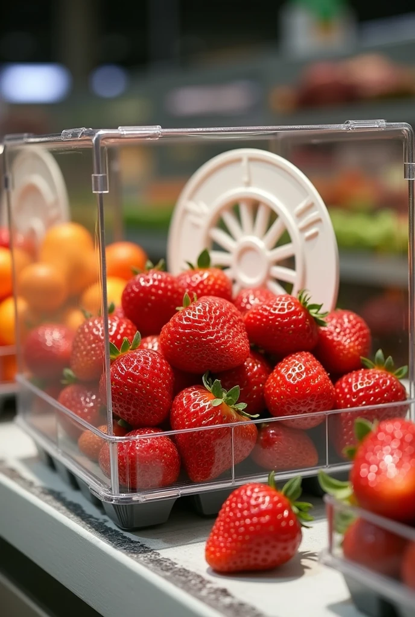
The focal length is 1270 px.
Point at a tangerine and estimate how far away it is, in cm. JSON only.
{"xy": [43, 287], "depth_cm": 72.9}
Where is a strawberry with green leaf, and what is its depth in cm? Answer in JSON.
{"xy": [214, 438], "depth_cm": 60.1}
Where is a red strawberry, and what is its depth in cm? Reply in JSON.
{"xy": [257, 528], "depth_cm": 54.8}
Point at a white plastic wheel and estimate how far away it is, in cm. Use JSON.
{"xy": [257, 226], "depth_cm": 72.7}
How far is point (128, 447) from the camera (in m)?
0.600
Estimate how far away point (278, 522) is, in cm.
55.0
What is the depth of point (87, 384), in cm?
64.3
